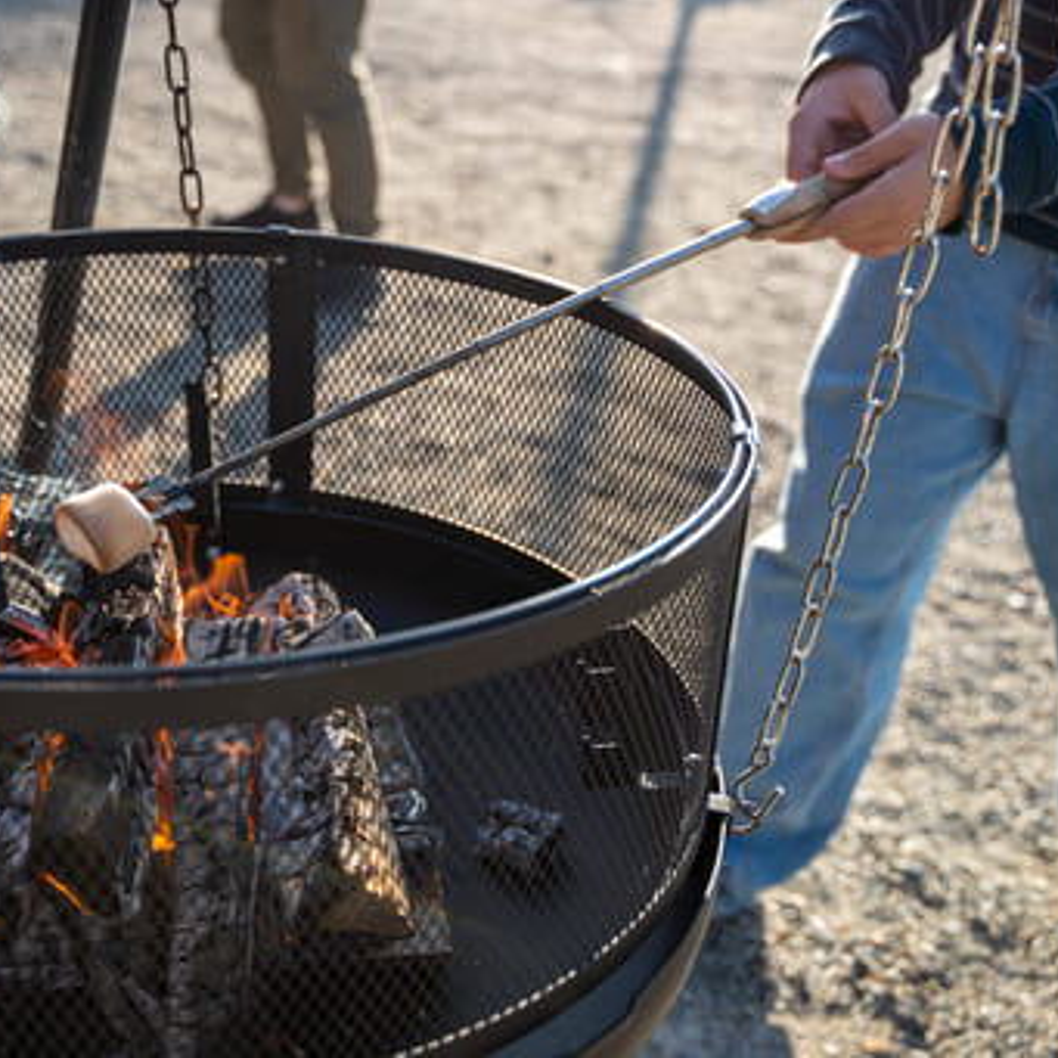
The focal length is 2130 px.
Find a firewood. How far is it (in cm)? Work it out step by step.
Position in the image: (327, 798)
Opposite edges: (290, 575), (349, 932)
Size in pixels = √((349 - 290)² + (932 - 575)²) = 362 px
Actual size ≈ 23.2 cm
Distance from the camera = focal length · actual size / size in pixels = 2130 · 23.2 / 362 = 136.5 cm
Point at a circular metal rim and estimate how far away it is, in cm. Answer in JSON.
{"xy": [147, 687], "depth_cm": 111.3}
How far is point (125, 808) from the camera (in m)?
1.33
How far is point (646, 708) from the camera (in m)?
1.41
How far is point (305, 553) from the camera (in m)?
1.81
